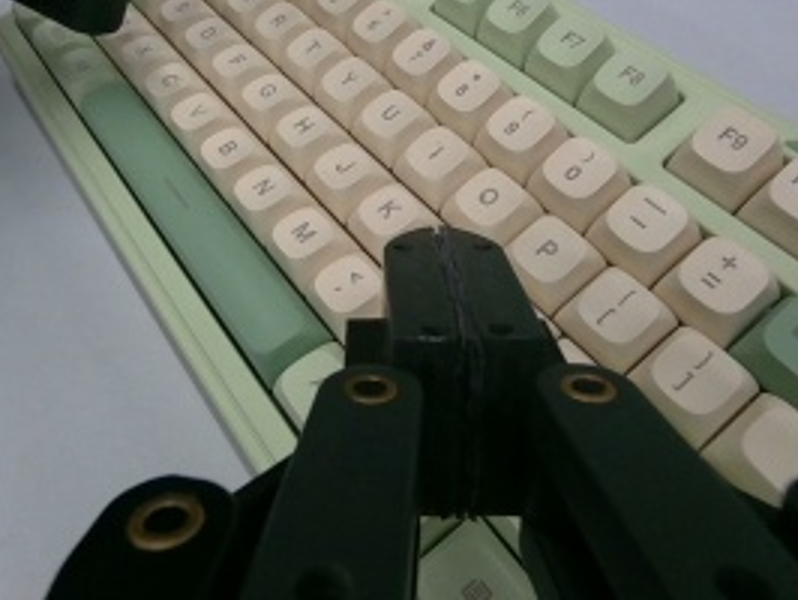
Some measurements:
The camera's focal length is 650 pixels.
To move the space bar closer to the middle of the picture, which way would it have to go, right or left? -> right
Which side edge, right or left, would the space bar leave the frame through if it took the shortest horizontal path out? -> left
